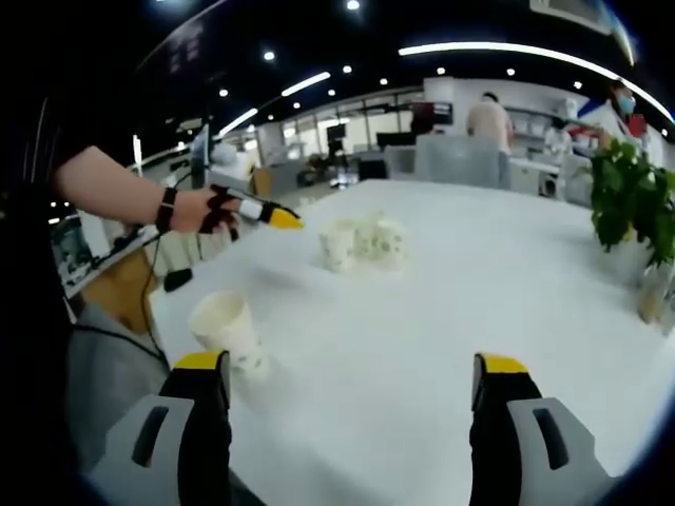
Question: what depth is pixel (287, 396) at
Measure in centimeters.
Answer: Around 20.6 cm

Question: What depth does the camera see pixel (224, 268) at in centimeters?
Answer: Around 51.3 cm

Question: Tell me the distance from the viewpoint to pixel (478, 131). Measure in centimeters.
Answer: Around 174.4 cm

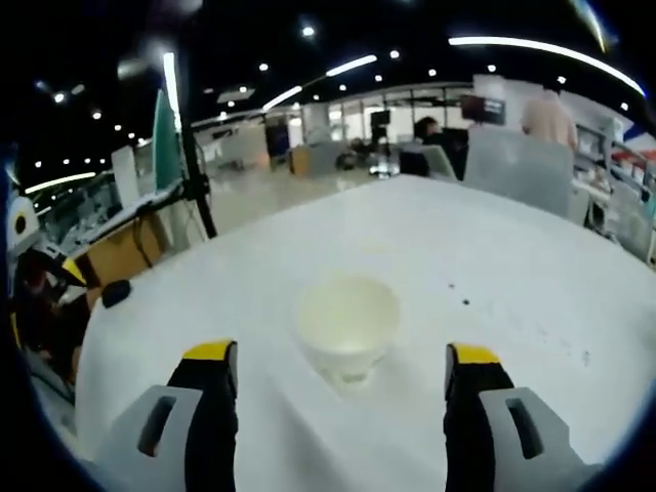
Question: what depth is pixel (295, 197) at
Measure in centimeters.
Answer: Around 377.8 cm

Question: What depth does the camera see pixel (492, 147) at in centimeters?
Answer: Around 59.7 cm

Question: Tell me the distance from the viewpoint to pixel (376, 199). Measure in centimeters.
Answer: Around 61.5 cm

